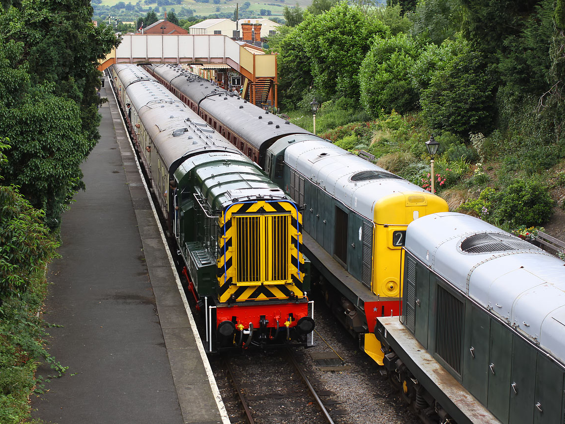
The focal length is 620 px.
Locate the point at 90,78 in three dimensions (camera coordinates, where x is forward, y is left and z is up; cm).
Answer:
(2104, 651, 451)

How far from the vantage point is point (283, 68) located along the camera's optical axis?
169 feet

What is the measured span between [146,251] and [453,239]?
1156cm

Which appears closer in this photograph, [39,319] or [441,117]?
[39,319]

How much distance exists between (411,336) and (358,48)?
33867 mm

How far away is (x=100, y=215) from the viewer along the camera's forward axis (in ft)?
74.5

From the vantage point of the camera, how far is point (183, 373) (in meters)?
11.6

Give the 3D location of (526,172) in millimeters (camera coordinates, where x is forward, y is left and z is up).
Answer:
(20598, -8014, 1285)

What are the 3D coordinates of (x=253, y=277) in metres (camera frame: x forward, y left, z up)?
(12.18, 0.57, -1.28)

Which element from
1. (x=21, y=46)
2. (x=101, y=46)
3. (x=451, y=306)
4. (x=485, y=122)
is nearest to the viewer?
(x=451, y=306)

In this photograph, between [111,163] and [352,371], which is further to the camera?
[111,163]

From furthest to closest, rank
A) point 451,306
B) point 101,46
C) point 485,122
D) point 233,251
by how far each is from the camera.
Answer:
point 485,122, point 101,46, point 233,251, point 451,306

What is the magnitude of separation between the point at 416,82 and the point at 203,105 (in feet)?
35.9

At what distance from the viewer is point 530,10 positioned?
2341cm

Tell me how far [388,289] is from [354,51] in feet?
105

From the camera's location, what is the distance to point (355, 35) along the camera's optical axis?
4188 centimetres

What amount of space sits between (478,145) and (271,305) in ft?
51.3

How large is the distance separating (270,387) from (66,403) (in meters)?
3.67

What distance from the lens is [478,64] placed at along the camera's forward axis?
25.9 metres

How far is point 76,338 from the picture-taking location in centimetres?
1294

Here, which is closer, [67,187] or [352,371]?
[352,371]

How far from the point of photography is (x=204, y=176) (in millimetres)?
14172

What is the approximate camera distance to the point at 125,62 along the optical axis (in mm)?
42853
